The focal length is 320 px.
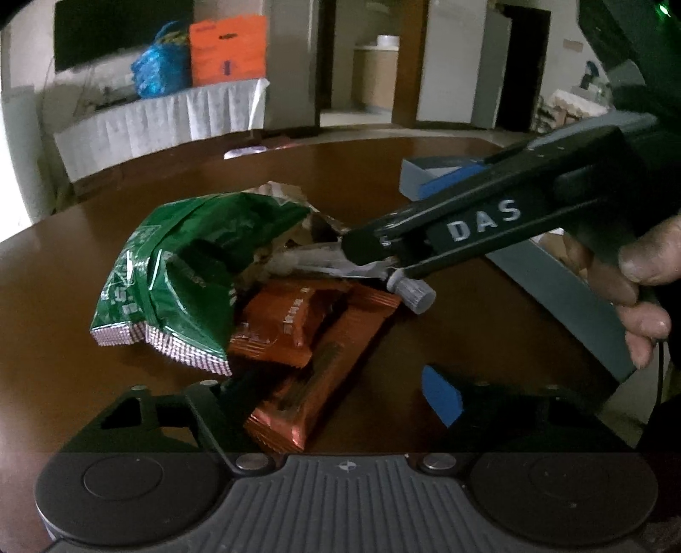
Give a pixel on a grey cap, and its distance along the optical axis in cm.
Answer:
[411,293], 20.2 cm

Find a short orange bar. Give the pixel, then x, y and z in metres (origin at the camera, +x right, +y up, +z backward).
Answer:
(290, 323), at (-0.030, -0.018, -0.164)

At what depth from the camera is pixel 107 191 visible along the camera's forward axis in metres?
1.328

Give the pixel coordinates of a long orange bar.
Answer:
[315,391]

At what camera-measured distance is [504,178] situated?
3.38 inches

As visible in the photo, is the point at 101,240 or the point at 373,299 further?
the point at 101,240

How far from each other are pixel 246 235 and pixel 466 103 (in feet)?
11.162

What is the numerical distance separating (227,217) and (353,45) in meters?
3.808

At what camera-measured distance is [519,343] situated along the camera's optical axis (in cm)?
19.0

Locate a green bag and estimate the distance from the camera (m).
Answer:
[183,276], 0.140 m

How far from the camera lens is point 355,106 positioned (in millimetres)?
3260

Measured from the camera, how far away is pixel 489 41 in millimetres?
2296

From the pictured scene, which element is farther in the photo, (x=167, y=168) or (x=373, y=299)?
(x=167, y=168)

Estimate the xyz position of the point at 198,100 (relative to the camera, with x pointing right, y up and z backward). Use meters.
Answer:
(-0.765, 0.972, -1.294)

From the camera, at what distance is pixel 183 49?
1094 millimetres

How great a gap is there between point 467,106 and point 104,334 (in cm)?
350.3

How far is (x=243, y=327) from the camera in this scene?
172 millimetres

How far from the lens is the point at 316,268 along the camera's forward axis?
21.2 cm

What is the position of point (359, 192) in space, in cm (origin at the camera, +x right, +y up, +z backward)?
(1.4, 10.6, -33.8)

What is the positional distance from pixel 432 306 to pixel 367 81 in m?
3.555

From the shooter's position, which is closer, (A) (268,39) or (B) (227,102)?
(B) (227,102)
